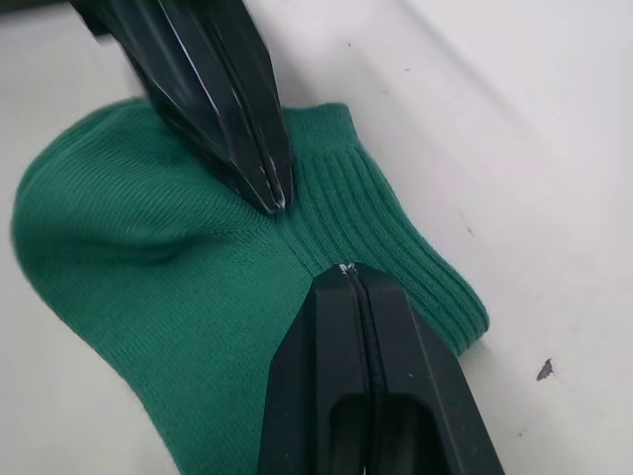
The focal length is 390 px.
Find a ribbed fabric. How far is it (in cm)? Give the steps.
Pixel: (181, 282)
Edges: (100, 354), (374, 164)
Apparent span = sqrt((374 - 100)^2 + (354 - 164)^2) = 333 px
Physical span ≈ 9.1 cm
Depth = focal length * physical span / apparent span = 390 * 9.1 / 333 = 10.7 cm
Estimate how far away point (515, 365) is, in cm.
10.4
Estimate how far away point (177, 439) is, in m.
0.084
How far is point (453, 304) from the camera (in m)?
0.099
